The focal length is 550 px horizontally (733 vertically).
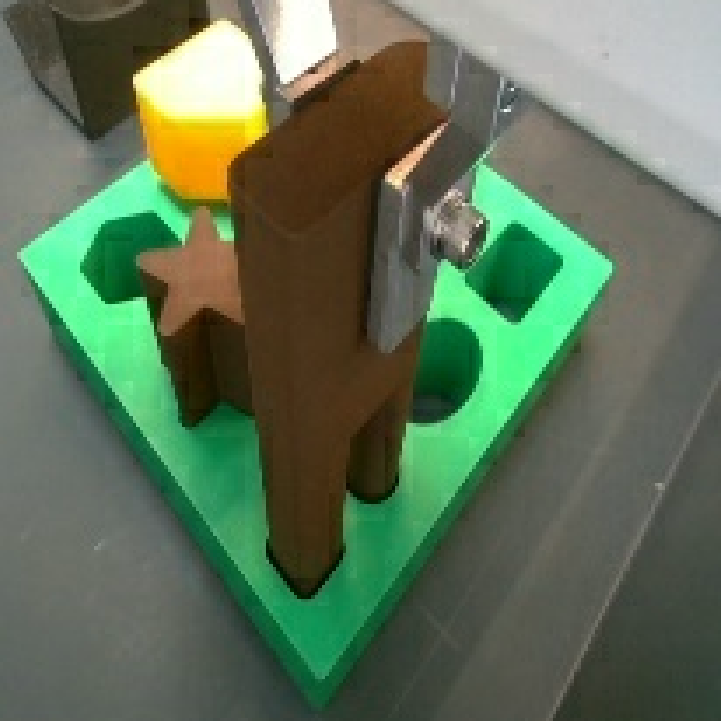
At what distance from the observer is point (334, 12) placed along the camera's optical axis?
50.3 centimetres

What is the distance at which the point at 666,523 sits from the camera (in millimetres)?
281

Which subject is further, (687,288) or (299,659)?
(687,288)

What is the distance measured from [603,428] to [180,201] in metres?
0.26

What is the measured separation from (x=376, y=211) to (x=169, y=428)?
148mm

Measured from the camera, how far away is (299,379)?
0.464ft

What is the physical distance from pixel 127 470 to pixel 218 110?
147 mm

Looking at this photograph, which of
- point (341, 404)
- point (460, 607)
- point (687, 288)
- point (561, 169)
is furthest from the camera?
point (561, 169)

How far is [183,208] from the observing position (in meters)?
0.30

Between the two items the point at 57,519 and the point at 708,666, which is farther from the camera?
the point at 57,519

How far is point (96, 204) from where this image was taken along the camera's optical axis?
0.30 metres

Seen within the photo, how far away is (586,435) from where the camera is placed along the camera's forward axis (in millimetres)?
316

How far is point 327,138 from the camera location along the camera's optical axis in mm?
125

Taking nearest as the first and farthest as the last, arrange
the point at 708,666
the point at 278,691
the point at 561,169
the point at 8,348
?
the point at 708,666 < the point at 278,691 < the point at 8,348 < the point at 561,169

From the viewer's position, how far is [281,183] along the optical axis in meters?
0.12

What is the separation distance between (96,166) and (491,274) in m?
0.28

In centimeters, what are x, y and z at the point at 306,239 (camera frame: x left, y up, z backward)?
(1.2, 1.9, -11.7)

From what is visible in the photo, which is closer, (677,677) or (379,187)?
(379,187)

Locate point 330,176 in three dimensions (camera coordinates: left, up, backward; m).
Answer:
(0.007, 0.030, -0.121)

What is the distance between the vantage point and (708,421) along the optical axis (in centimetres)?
31.7

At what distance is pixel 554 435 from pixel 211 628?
19.9 centimetres

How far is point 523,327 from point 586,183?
7.05 inches

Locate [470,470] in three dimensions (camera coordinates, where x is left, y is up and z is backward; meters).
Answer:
(-0.048, -0.036, -0.243)
